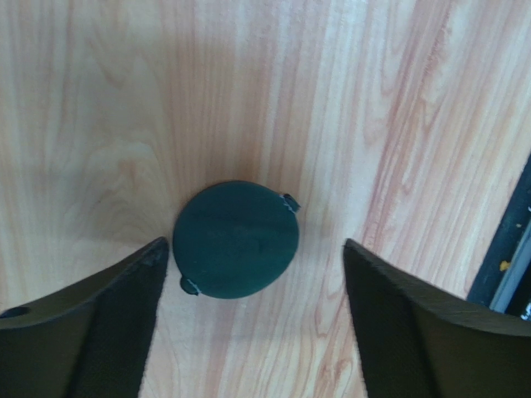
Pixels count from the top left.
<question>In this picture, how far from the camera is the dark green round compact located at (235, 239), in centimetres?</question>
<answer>About 14.2 centimetres.</answer>
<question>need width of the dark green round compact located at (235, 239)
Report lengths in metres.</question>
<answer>Best guess: 0.051 metres.</answer>
